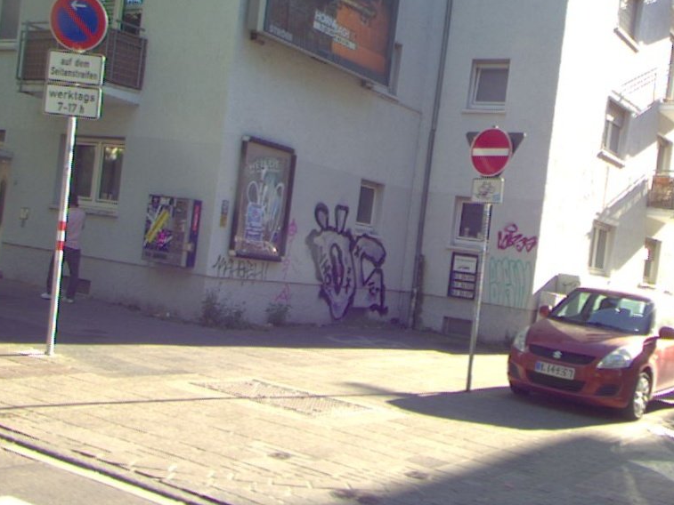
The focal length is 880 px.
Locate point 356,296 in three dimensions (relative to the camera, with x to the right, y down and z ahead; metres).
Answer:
(0.40, 0.83, 17.18)

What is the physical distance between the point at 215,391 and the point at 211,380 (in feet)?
2.82

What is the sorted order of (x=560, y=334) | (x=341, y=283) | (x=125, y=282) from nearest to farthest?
(x=560, y=334) → (x=125, y=282) → (x=341, y=283)

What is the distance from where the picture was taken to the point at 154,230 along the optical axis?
14183 millimetres

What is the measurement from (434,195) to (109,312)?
742 centimetres

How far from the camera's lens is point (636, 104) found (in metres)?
20.9

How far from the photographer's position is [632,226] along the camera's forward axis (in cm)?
2173

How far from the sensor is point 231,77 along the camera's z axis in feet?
45.5

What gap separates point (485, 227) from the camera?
58.8ft

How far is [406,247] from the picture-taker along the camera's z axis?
18586 mm

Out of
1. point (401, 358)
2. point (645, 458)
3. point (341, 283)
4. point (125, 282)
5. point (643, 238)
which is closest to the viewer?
point (645, 458)

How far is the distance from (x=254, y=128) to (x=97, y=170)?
3.19 metres

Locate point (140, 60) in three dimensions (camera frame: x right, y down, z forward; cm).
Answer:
(-320, -305, 1483)

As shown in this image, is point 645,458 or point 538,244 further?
point 538,244

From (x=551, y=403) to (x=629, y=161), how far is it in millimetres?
11807

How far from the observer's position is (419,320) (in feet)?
60.2

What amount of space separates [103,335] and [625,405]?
257 inches

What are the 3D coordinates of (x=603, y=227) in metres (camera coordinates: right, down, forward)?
(6.30, -0.58, 20.30)

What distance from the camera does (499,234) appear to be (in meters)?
17.4

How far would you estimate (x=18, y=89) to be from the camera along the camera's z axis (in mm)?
15543

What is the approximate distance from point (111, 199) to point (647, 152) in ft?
44.6

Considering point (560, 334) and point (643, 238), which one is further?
point (643, 238)

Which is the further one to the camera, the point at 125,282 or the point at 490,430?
the point at 125,282
